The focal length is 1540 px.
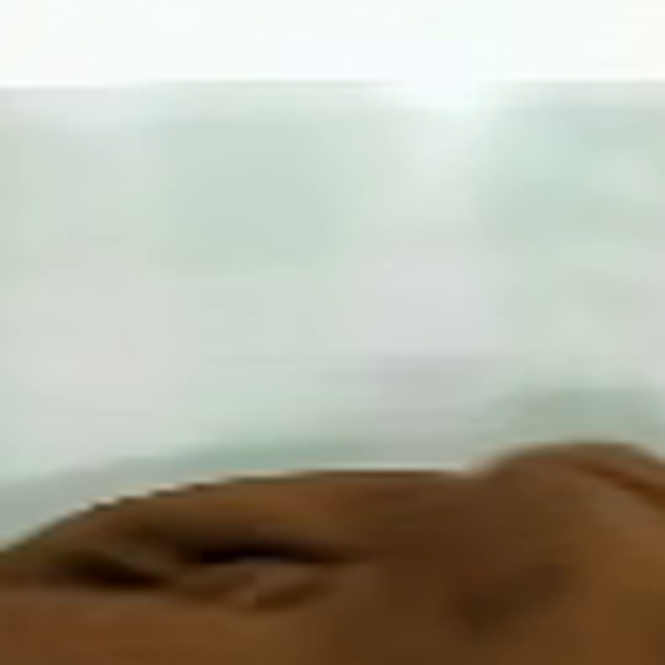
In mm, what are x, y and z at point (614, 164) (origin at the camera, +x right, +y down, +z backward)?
(77, -45, -436)

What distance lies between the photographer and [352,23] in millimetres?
431

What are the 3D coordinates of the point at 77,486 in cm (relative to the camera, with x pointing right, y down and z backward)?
(-5.9, 3.6, -35.5)

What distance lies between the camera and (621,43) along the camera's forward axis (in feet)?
1.489

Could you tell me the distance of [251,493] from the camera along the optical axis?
1.184 feet

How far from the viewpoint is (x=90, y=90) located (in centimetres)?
39.9

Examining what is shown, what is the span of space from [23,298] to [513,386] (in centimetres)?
12.6

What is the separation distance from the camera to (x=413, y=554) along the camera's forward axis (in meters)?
0.367

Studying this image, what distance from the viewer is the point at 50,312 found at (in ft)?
1.215

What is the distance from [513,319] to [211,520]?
103mm

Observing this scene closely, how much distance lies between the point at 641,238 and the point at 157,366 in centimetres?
14.1

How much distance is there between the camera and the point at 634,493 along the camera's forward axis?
1.269 ft

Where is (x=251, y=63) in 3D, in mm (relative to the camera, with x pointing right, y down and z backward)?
(-21, -70, -417)

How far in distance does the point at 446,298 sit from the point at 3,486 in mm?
127

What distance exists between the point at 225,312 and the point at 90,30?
0.083 meters

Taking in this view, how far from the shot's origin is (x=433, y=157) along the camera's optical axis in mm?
421

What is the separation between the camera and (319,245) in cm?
40.1

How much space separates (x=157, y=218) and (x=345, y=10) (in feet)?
0.282
